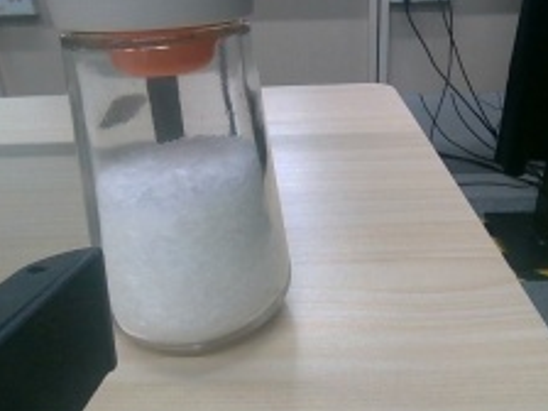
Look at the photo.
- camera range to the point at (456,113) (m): 1.6
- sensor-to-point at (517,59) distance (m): 1.2
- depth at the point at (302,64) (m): 1.6
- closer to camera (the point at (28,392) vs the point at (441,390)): point at (28,392)
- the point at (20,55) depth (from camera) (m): 1.7
